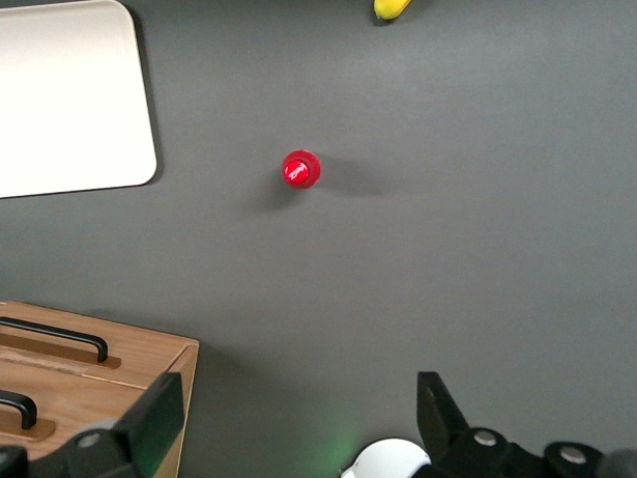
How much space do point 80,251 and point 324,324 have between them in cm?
41.4

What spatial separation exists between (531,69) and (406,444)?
0.650 m

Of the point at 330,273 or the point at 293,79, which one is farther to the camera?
the point at 330,273

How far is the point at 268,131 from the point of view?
60.7cm

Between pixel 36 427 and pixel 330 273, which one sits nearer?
pixel 36 427

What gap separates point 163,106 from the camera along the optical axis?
0.600 meters

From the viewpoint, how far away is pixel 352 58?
0.587 meters

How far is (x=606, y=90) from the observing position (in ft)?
1.931

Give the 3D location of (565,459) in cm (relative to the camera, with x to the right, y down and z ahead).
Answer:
(5.3, 4.8, 8.5)

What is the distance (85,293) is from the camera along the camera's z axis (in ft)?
2.149

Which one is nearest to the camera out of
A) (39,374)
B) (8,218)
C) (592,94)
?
(39,374)

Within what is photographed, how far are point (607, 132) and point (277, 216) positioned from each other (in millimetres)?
521

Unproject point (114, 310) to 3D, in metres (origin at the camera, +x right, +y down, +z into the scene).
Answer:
(-0.339, 0.119, 0.659)

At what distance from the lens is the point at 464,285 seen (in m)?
0.648

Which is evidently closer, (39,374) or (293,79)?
(39,374)

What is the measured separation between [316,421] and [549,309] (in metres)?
0.438

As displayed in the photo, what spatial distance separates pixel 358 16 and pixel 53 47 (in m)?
0.450

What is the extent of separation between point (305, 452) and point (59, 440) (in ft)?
1.372

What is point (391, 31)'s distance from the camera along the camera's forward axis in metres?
0.580

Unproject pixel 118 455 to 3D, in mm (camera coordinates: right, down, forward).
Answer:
(-51, 55, 101)

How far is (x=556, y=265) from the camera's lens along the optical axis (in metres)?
0.640

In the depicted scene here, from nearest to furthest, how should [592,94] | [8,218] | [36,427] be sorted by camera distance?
[36,427], [592,94], [8,218]

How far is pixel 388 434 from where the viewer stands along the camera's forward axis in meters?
0.696
